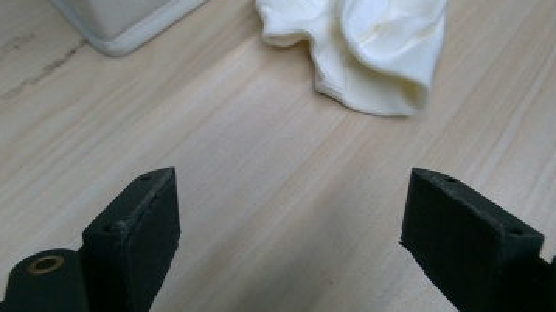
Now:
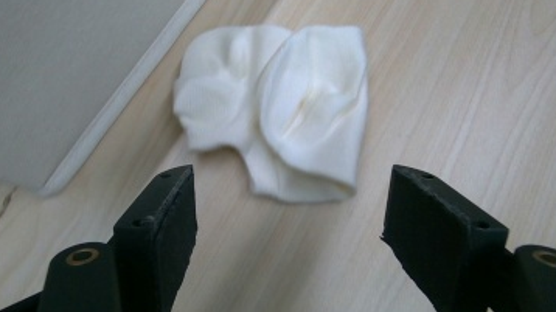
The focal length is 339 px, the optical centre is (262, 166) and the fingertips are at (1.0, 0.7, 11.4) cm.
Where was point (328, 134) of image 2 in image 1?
[403, 50]
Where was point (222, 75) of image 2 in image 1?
out of view
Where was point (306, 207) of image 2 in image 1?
[370, 117]
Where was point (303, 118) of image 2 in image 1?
[378, 36]
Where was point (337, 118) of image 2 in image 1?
[413, 40]
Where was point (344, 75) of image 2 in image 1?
[423, 7]
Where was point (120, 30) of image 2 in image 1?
out of view
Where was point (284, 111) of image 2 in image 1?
[363, 22]
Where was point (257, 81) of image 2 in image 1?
out of view
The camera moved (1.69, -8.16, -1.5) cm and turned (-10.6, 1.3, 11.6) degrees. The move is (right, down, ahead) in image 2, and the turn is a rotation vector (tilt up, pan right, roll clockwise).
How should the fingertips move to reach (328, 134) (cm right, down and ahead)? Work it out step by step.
Match in image 1: (403, 50)
Lens distortion: small
With the camera's turn undone = (403, 50) rotated by (10.6, -1.3, -11.6) degrees = (372, -53)
Parallax in y = -53 - 134 = -187 px
Pixels from centre = -53 - 166 = -219 px
Depth = (focal length * move down - pixels from centre * move ahead) / parallax = (339 * (-8.16) - (-219) * (-1.5)) / (-187) = (-2766.24 - 328.5) / (-187) = -3094.74 / (-187) = 16.5 cm
Right of the camera = (x - centre x) * depth / focal length = (328 - 262) * 16.5 / 339 = 3.2 cm
Down from the camera = (y - centre y) * depth / focal length = (134 - 166) * 16.5 / 339 = -1.6 cm
Offset = (right, down, depth) - fingertips = (3.2, -1.6, 16.5) - (1.0, 0.7, 11.4) = (2.2, -2.3, 5.1) cm
Would the fingertips close on that exact spot? no
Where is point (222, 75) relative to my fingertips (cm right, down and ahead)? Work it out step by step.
Match in image 1: out of view, so can't triangulate
Depth by eye: about 17.5 cm
Right of the camera = (x - centre x) * depth / focal length = (222 - 262) * 17.5 / 339 = -2.1 cm
Down from the camera = (y - centre y) * depth / focal length = (75 - 166) * 17.5 / 339 = -4.7 cm
Offset = (right, down, depth) - fingertips = (-2.1, -4.7, 17.5) - (1.0, 0.7, 11.4) = (-3.1, -5.4, 6.1) cm
Would the fingertips close on that exact spot? no
